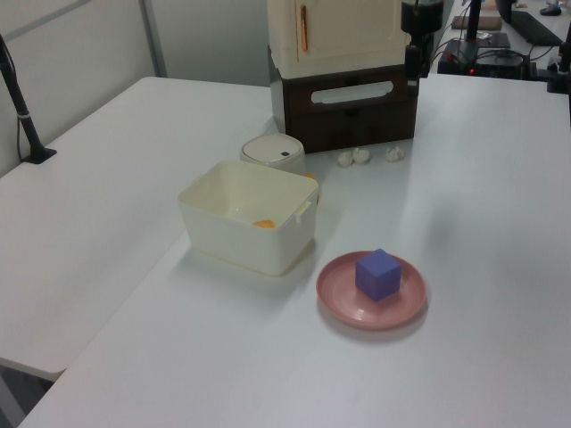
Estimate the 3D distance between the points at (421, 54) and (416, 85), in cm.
5.6
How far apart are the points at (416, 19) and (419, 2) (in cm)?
3.3
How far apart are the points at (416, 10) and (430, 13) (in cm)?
2.6
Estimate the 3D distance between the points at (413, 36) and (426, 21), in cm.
3.4
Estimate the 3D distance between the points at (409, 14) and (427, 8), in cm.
3.2
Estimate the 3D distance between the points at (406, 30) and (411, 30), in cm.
1.2
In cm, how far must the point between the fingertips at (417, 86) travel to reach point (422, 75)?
4.4
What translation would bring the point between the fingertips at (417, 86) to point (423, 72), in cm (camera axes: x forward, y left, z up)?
2.5, -1.7, 3.3
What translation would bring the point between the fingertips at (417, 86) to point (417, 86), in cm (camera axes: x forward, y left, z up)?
-5.2, 1.3, -1.2
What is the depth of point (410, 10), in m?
0.972
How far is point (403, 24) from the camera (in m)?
1.002
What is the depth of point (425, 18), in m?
0.970
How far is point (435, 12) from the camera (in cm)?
96.9
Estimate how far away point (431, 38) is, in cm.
103.2
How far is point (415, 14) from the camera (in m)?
0.974
